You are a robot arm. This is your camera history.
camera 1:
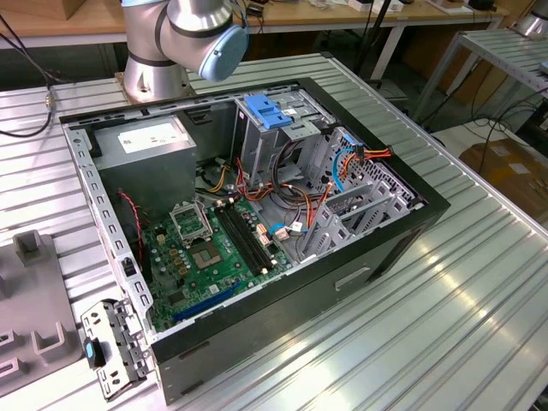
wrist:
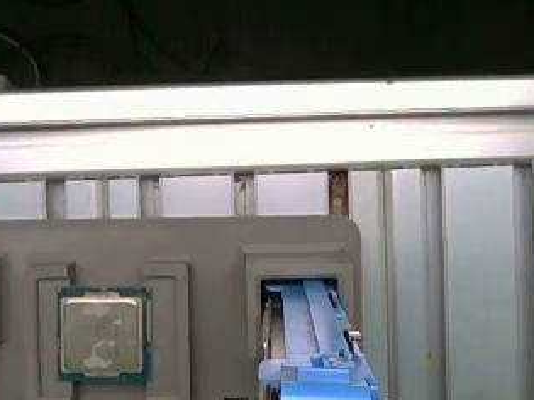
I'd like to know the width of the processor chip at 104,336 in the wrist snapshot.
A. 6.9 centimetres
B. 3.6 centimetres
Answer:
B. 3.6 centimetres
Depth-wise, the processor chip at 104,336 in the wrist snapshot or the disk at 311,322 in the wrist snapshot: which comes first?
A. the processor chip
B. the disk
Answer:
B. the disk
